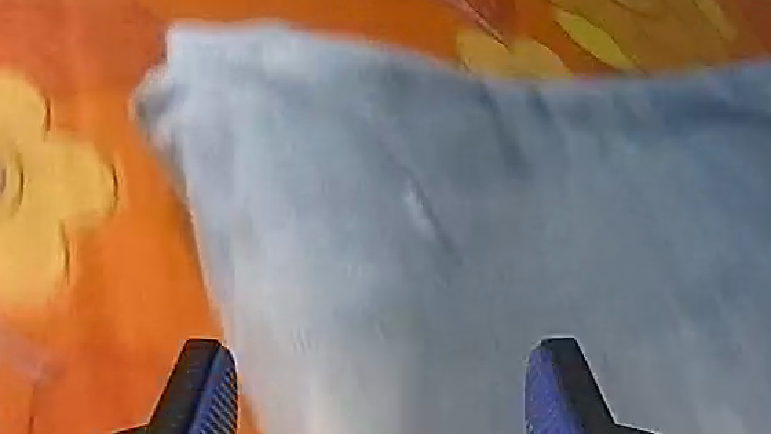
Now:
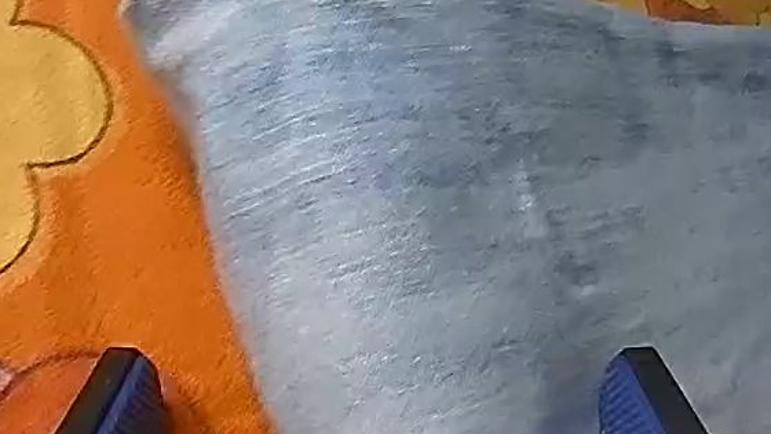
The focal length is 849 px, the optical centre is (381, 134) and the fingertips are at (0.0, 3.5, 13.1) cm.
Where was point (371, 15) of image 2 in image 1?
[294, 107]
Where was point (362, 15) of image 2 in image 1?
[288, 108]
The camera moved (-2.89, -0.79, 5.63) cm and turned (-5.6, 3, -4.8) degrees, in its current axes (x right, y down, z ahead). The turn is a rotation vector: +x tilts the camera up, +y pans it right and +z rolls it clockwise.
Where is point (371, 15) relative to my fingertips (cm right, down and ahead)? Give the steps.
Match in image 1: (294, 107)
Lens distortion: small
Without the rotation = (294, 107) rotated by (5.6, -3, 4.8) degrees = (254, 14)
Parallax in x = 254 - 371 = -117 px
Pixels from centre = 254 - 381 = -127 px
Depth = (focal length · move right - pixels from centre · move ahead) / parallax = (849 · (-2.89) - (-127) · 5.63) / (-117) = (-2453.61 - (-715.01)) / (-117) = -1738.6 / (-117) = 14.9 cm
Right of the camera = (x - centre x) · depth / focal length = (371 - 381) · 14.9 / 849 = -0.2 cm
Down from the camera = (y - centre y) · depth / focal length = (15 - 134) · 14.9 / 849 = -2.1 cm
From the fingertips = (right, down, depth) - fingertips = (-0.2, -2.1, 14.9) - (0.0, 3.5, 13.1) = (-0.2, -5.6, 1.8) cm
Between the fingers? no
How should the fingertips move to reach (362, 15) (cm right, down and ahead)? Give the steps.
Match in image 1: (288, 108)
Lens distortion: small
Without the rotation = (288, 108) rotated by (5.6, -3, 4.8) degrees = (248, 14)
Parallax in x = 248 - 362 = -114 px
Pixels from centre = 248 - 381 = -133 px
Depth = (focal length · move right - pixels from centre · move ahead) / parallax = (849 · (-2.89) - (-133) · 5.63) / (-114) = (-2453.61 - (-748.79)) / (-114) = -1704.82 / (-114) = 15.0 cm
Right of the camera = (x - centre x) · depth / focal length = (362 - 381) · 15.0 / 849 = -0.3 cm
Down from the camera = (y - centre y) · depth / focal length = (15 - 134) · 15.0 / 849 = -2.1 cm
From the fingertips = (right, down, depth) - fingertips = (-0.3, -2.1, 15.0) - (0.0, 3.5, 13.1) = (-0.3, -5.6, 1.9) cm
Between the fingers? no
